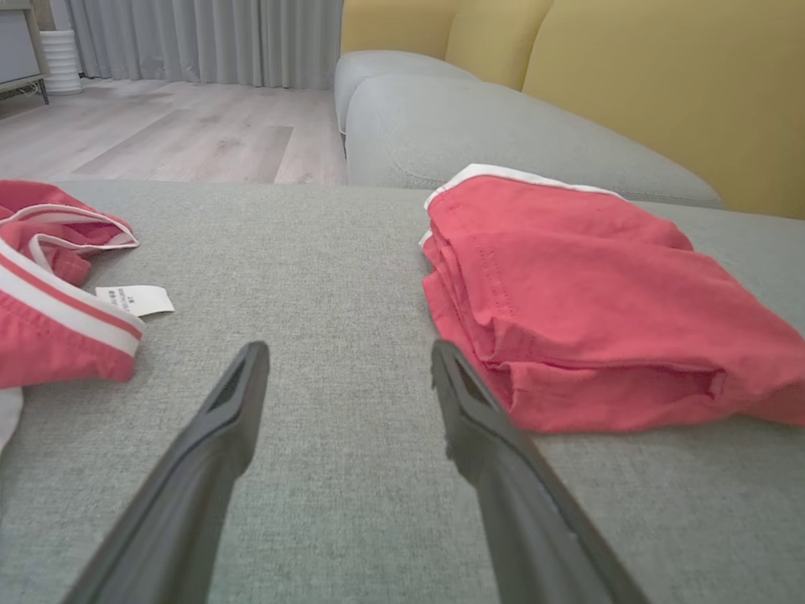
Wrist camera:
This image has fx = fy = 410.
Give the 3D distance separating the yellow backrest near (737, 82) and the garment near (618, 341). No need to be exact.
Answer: Around 832 millimeters
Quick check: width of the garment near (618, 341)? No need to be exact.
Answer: Around 151 millimeters
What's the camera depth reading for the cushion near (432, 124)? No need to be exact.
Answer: Around 741 millimeters
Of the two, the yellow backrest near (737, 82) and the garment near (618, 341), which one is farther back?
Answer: The yellow backrest
